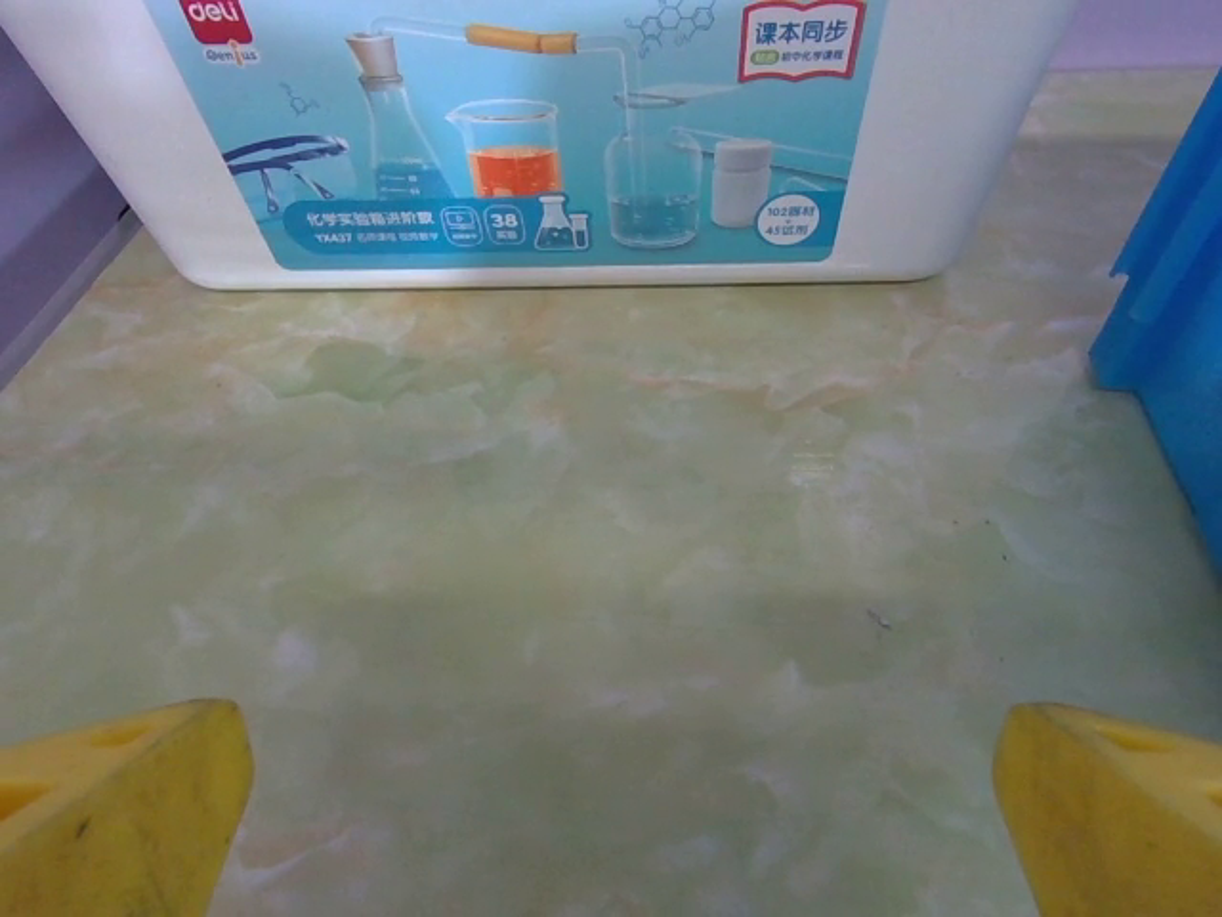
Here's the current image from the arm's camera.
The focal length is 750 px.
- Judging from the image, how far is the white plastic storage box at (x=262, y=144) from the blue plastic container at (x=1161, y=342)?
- Just about 25.4 centimetres.
